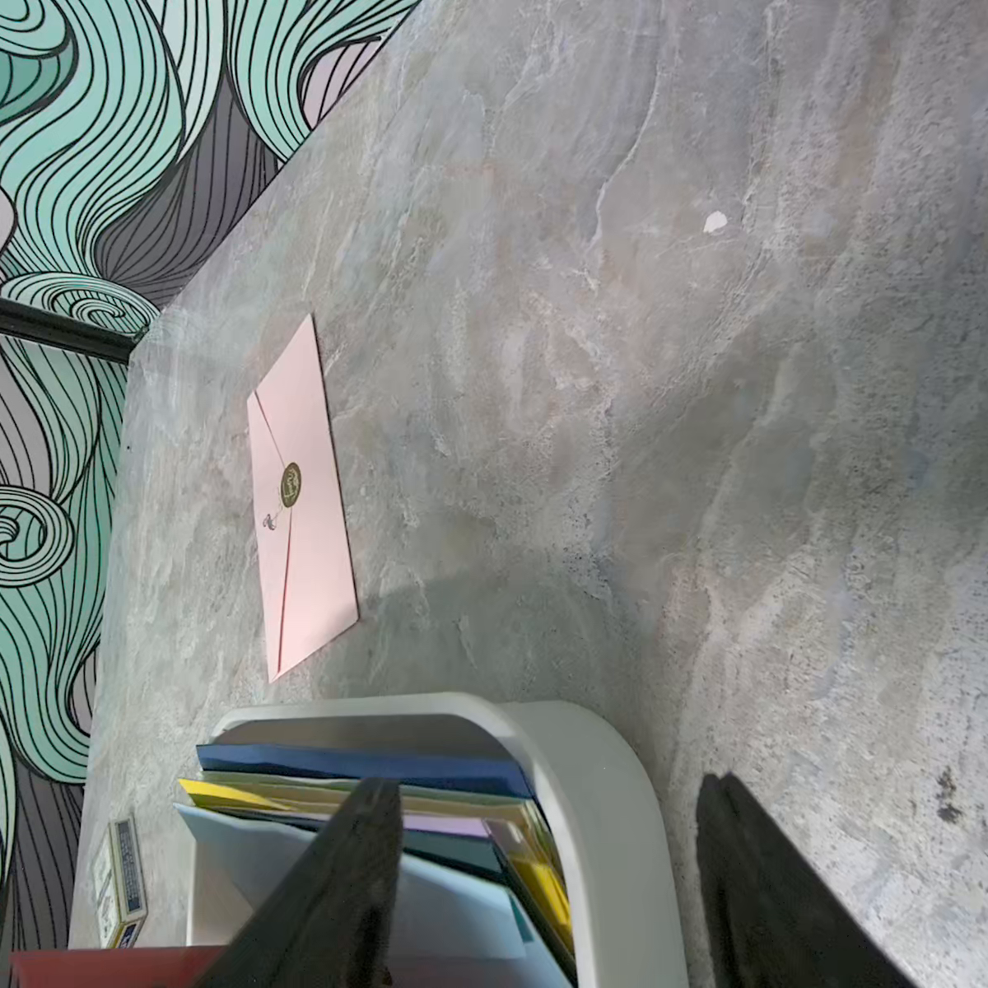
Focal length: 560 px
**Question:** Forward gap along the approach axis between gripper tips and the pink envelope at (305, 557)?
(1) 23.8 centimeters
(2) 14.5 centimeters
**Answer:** 1

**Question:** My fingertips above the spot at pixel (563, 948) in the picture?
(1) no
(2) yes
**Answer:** 2

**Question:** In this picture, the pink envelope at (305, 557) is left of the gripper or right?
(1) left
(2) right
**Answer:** 1

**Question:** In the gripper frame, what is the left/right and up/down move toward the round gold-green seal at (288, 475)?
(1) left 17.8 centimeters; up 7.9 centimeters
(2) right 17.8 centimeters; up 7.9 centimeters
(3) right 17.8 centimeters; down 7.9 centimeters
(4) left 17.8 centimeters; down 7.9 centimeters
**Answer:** 4

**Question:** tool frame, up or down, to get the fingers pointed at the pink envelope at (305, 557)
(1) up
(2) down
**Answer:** 2

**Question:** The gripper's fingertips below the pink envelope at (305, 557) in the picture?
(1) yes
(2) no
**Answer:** 1

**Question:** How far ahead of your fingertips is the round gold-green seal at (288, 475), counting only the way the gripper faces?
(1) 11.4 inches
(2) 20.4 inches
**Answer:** 1

